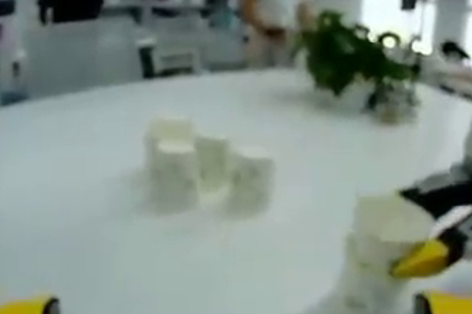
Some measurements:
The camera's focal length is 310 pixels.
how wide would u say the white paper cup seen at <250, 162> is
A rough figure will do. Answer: 2 inches.
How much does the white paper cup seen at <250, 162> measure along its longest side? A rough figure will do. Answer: 3 inches.
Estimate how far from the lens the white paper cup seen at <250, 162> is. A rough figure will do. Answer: 15 inches.
